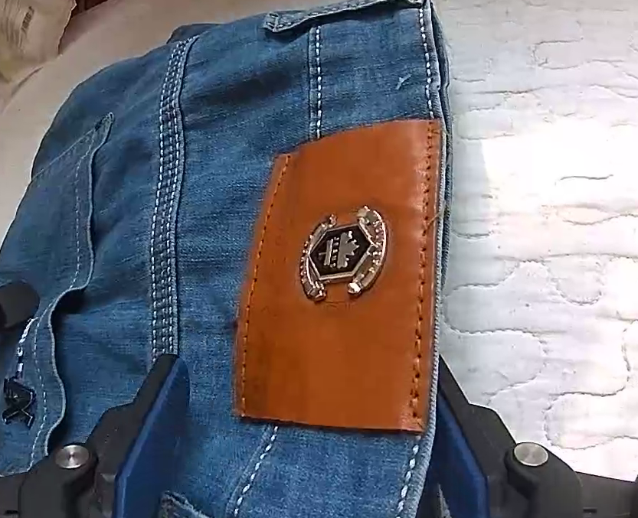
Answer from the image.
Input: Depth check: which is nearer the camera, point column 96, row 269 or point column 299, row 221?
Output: point column 299, row 221
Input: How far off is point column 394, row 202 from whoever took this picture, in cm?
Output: about 11.1 cm
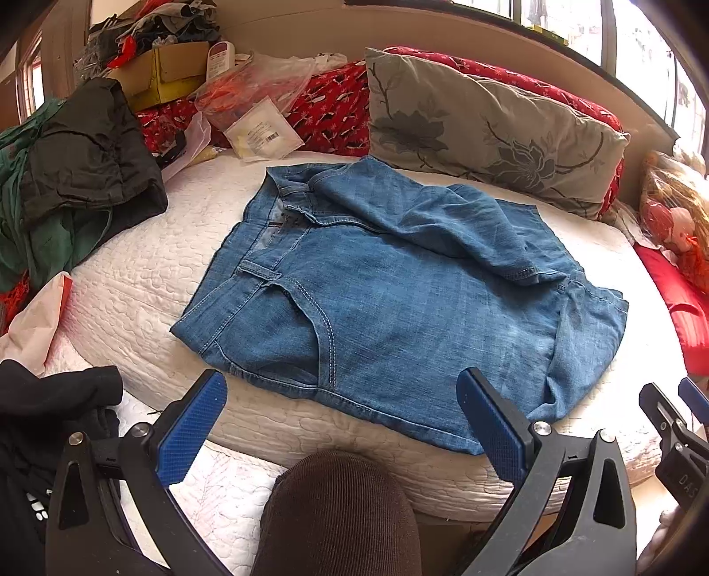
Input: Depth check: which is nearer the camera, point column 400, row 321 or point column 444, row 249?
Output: point column 400, row 321
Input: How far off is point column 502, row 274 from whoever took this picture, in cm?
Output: about 27.7 cm
